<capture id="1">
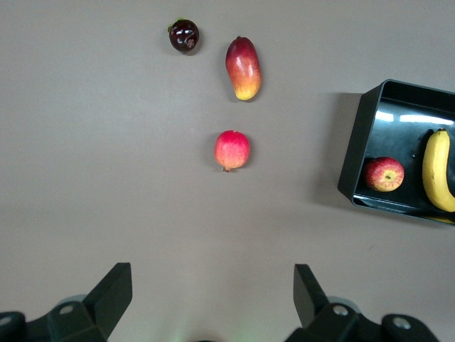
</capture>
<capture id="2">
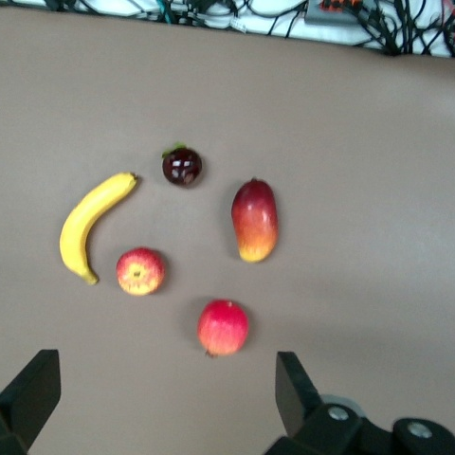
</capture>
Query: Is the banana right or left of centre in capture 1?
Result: right
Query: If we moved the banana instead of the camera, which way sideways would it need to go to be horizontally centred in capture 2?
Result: right
